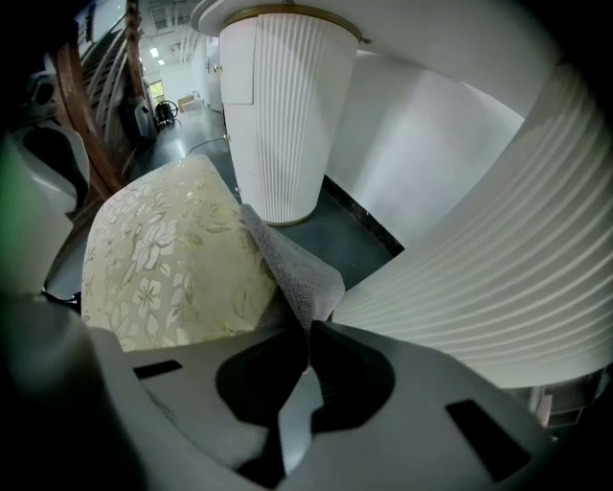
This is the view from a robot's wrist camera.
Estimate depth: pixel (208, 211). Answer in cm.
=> 13.5 centimetres
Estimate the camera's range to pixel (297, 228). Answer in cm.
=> 69.8 centimetres
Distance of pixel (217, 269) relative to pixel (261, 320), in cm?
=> 5.6 centimetres
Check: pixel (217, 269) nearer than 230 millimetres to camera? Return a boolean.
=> true
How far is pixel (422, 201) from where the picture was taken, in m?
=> 0.467 metres
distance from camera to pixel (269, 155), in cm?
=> 39.5 centimetres
